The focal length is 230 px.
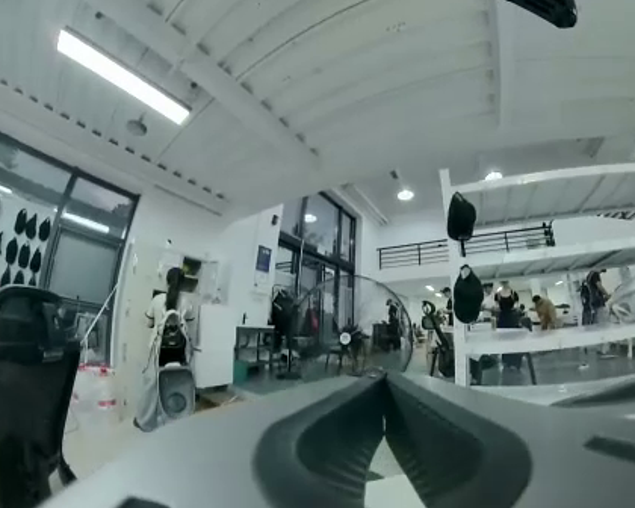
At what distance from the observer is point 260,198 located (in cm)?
318.5

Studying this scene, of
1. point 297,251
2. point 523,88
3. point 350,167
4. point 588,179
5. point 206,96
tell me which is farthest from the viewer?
point 297,251

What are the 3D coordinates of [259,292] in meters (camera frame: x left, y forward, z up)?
(1.029, 4.067, -0.663)

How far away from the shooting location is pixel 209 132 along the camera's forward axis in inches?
88.84

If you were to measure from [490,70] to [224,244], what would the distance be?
3895mm

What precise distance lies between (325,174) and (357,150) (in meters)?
0.443

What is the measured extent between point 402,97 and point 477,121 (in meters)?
0.719

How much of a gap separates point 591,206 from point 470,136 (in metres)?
1.172

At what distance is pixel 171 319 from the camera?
7.109ft

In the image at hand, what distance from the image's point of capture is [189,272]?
285.9 centimetres

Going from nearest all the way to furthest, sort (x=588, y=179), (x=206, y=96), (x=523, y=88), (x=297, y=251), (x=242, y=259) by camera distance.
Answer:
(x=588, y=179)
(x=523, y=88)
(x=206, y=96)
(x=242, y=259)
(x=297, y=251)

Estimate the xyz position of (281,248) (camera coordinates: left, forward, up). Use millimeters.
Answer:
(767, 5050, 115)

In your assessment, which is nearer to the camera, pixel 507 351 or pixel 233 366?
pixel 507 351

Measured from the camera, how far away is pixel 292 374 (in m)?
3.432

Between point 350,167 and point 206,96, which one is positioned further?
point 350,167

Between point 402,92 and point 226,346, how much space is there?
3.390 meters

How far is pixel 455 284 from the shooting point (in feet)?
2.880

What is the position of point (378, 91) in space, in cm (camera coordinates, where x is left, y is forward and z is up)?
(-42.4, 160.7, 133.7)

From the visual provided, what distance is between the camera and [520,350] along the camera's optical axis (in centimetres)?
66.9

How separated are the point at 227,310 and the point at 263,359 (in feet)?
4.347

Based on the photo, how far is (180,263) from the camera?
268.2 centimetres

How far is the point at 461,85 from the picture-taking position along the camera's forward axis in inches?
52.48

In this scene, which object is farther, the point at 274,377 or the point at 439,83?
the point at 274,377
